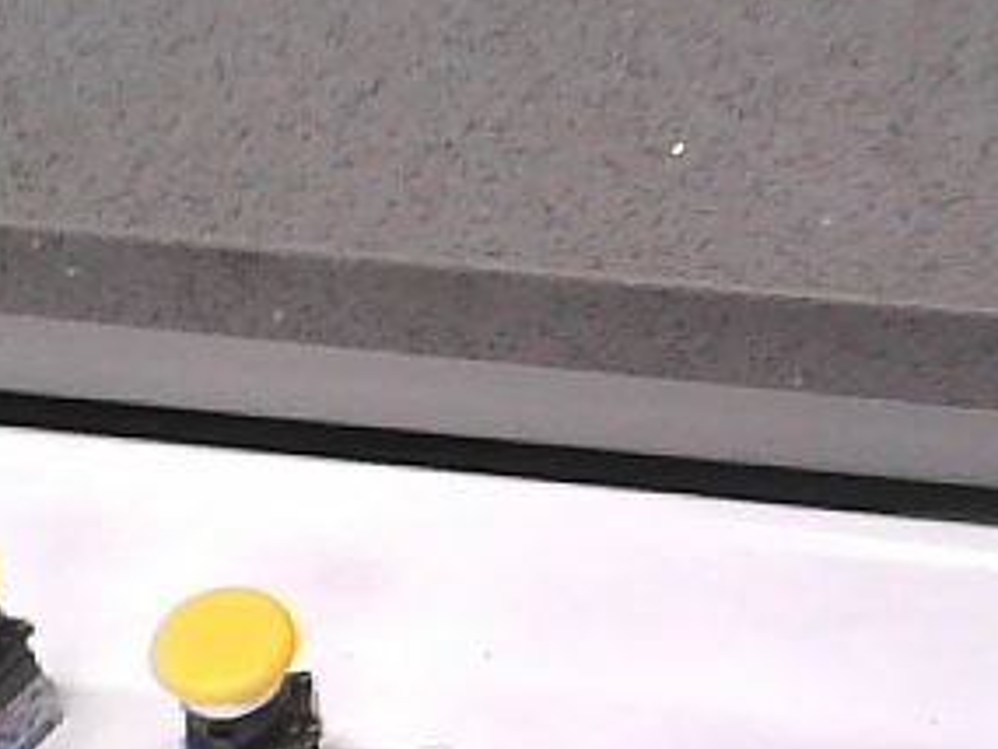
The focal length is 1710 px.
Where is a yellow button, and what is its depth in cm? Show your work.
Location: (229, 638)
Edges: (152, 647), (295, 647)
Size in the image = 295 - 152 = 143 px
True size ~ 3.7 cm
Depth = focal length * true size / size in the image = 1710 * 3.7 / 143 = 44.2 cm
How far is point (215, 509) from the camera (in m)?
0.584
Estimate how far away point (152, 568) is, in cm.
56.6
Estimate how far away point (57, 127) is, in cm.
57.5
